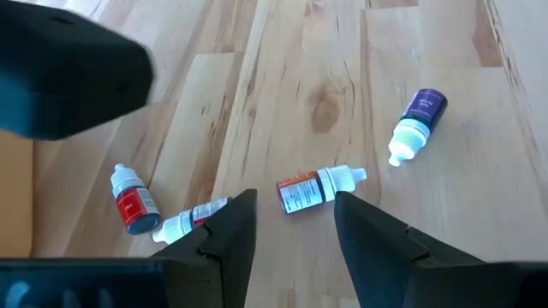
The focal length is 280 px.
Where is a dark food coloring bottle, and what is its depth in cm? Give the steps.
Location: (426, 107)
Endpoints: (392, 165), (436, 91)
Size in pixels = √((436 − 392)² + (165 − 91)²) = 86 px
Physical size ≈ 5.0 cm
Distance from the camera = focal length × physical size / size in pixels = 280 × 5.0 / 86 = 16.3 cm
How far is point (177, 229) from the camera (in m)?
0.15
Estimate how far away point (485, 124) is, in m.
0.16
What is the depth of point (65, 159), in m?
0.20
